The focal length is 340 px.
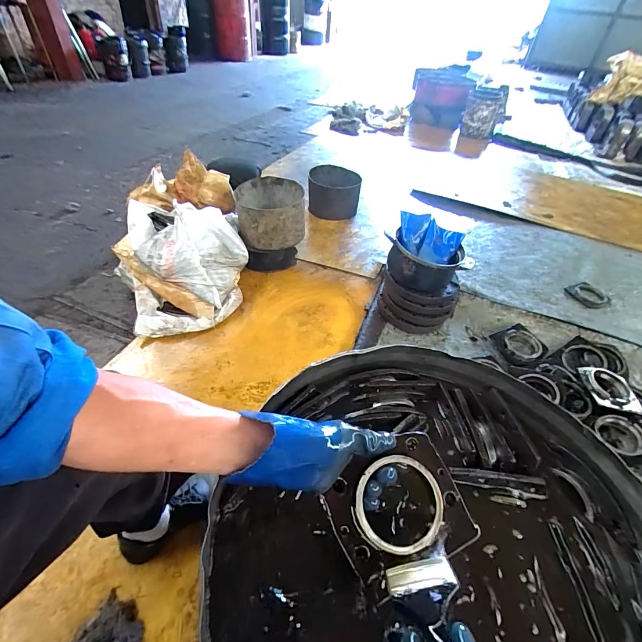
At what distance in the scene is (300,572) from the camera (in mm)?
429

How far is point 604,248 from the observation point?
173.2 centimetres

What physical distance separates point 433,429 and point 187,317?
2.999 ft

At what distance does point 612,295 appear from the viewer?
1.455 metres

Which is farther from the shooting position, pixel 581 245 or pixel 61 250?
pixel 581 245

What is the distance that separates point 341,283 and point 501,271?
2.442 feet

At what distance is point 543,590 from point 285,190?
1.438 m

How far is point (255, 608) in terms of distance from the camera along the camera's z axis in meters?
0.400

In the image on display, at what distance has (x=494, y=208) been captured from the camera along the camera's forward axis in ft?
6.631

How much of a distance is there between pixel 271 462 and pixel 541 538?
40.0 centimetres

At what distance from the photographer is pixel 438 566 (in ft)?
1.203

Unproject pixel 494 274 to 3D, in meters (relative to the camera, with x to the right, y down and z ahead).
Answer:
(0.766, -0.207, 1.519)

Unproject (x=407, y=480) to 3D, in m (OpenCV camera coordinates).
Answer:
(0.128, 0.237, 0.511)

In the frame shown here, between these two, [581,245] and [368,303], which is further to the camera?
[581,245]

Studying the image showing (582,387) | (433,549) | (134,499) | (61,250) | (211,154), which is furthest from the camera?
(211,154)

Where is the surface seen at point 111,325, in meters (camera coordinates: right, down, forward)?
(-0.722, 0.017, 1.184)

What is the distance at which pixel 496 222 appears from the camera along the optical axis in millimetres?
1882

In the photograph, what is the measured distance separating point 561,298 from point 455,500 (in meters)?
1.347

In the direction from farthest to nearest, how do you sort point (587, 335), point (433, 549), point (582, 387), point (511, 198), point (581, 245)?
point (511, 198) → point (581, 245) → point (587, 335) → point (582, 387) → point (433, 549)

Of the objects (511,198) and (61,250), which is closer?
(61,250)

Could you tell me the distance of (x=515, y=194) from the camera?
2160 mm

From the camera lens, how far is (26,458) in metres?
0.281

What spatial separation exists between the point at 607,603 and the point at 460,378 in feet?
1.116
